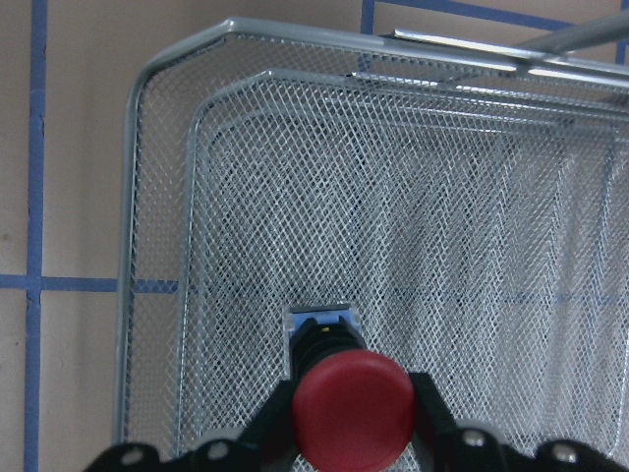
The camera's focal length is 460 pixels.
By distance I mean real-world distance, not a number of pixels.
Q1. Next, the distance between the spot at pixel (x=375, y=426) and the spot at pixel (x=538, y=242). A rough figure will do. Write numbers in words.
A1. two hundred seventy-nine millimetres

Q2. From this vantage point, how far off is the spot at pixel (x=538, y=242)? A rough figure will do. Write numbers in words.
A2. three hundred sixty-three millimetres

Q3. Tell me which of the spot at pixel (x=92, y=368) and the spot at pixel (x=375, y=426) is more distant from the lens.
A3. the spot at pixel (x=92, y=368)

Q4. Can you tell how far the spot at pixel (x=380, y=163) is from the camera? A rough figure will do. Write numbers in words.
A4. three hundred thirty-seven millimetres

Q5. Say the depth of the spot at pixel (x=576, y=396). A rough figure will do. Write numbers in words.
A5. three hundred eighty-nine millimetres

Q6. Tell me how far into the scene the spot at pixel (x=558, y=221) sits, measured from the camera. A rough figure will do. Write numbers in words.
A6. three hundred sixty-three millimetres

Q7. Could you work out the distance between the spot at pixel (x=558, y=221) and the spot at pixel (x=488, y=286)? A rough figure will do. Write numbers in words.
A7. seventy-six millimetres

